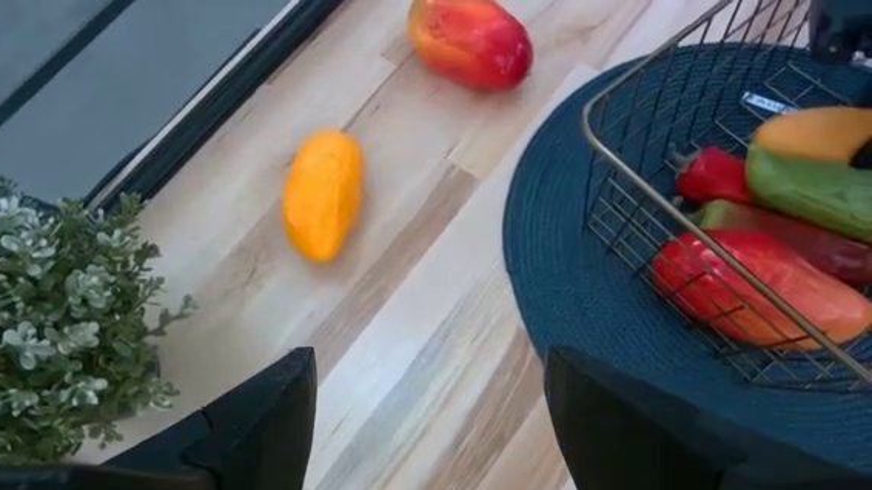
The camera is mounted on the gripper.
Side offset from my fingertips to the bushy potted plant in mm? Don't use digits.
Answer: One hundred seventy-six millimetres left.
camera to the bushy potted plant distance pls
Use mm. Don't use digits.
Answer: Two hundred twenty-five millimetres.
